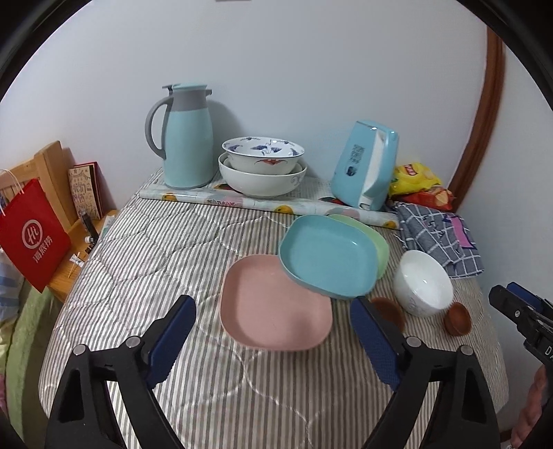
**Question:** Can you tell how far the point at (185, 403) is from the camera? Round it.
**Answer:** Approx. 17 cm

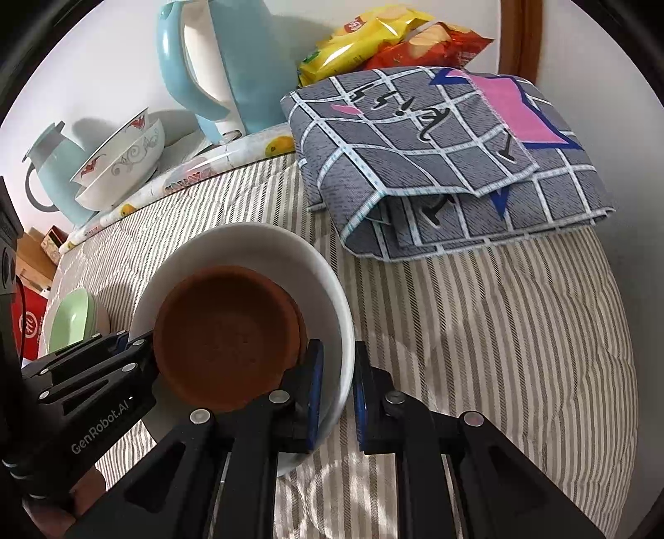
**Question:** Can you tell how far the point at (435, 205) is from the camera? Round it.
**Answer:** Approx. 16 cm

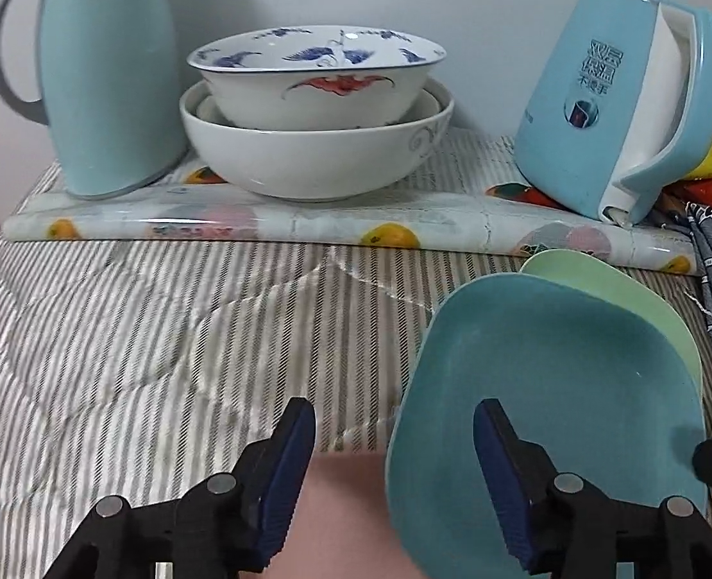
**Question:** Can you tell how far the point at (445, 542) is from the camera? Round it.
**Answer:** Approx. 11 cm

